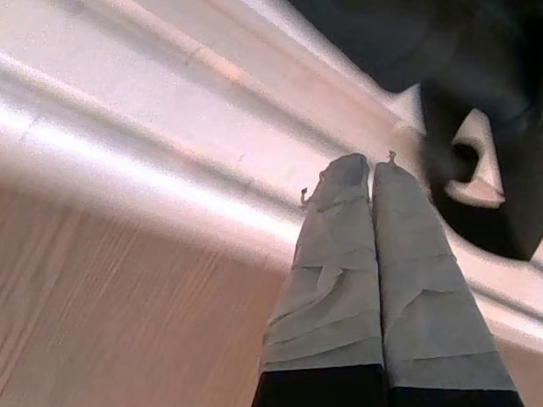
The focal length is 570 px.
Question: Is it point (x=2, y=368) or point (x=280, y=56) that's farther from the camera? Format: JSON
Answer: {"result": "point (x=2, y=368)"}

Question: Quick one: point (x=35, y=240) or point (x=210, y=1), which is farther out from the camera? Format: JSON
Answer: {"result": "point (x=35, y=240)"}

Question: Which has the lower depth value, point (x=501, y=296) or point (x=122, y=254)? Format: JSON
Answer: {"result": "point (x=122, y=254)"}

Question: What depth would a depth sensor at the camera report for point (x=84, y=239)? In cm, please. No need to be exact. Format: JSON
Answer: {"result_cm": 35}

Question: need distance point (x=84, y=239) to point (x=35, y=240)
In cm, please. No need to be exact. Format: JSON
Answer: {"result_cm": 3}

